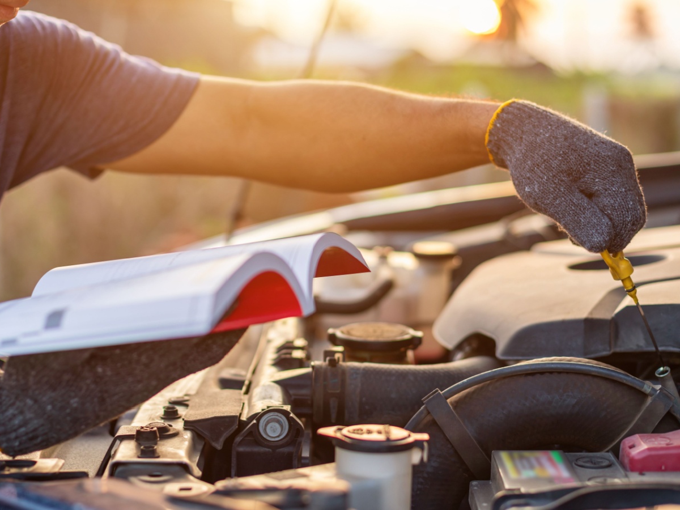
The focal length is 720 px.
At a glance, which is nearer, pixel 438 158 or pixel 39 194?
pixel 438 158

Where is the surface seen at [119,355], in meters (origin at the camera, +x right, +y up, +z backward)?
(-0.22, -0.10, -0.71)

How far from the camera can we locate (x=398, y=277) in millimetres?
1756

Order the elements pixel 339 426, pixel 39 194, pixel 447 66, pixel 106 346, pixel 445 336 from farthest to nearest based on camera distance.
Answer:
pixel 447 66 → pixel 39 194 → pixel 445 336 → pixel 339 426 → pixel 106 346

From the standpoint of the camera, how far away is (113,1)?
11377 mm

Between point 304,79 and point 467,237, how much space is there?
0.76 metres

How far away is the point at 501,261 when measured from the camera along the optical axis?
5.28ft

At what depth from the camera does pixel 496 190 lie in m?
2.62

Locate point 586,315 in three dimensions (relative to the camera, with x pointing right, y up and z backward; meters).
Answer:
(0.36, -0.09, -1.06)

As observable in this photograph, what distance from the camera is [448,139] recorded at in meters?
1.33

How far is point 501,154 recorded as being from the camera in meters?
1.19

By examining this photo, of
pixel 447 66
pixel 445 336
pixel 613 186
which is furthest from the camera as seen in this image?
pixel 447 66

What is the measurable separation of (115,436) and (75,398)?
195 millimetres

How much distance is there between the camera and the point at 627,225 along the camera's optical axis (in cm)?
102

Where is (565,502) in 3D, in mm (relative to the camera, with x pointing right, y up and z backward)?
(206, -226, -662)

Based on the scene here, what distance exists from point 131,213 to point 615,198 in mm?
7475

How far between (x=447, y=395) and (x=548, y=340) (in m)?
0.27

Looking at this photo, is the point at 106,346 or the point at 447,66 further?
the point at 447,66

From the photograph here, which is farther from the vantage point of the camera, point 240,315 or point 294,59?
point 294,59

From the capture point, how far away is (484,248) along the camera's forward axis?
6.55 feet

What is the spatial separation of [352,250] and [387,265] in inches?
37.3

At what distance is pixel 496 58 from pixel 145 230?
16455 mm

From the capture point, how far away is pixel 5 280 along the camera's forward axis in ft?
23.4
